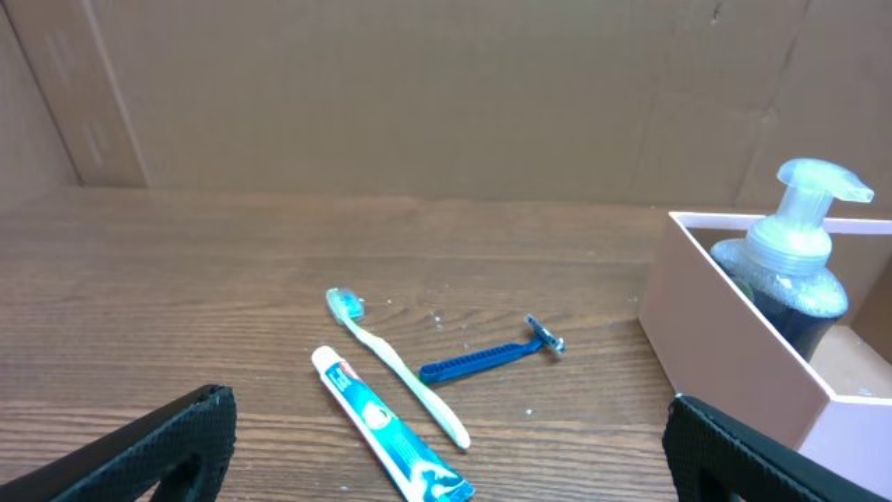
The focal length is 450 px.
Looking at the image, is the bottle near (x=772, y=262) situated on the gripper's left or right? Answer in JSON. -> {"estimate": "right"}
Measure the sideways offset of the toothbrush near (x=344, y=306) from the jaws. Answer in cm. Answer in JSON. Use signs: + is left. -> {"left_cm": 8.7}
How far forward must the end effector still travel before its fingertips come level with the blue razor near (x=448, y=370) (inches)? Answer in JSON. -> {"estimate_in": 7.2}
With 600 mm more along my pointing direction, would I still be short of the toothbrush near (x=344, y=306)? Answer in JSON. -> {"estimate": false}
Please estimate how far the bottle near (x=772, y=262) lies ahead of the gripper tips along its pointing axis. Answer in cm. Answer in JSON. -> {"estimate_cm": 16.1}
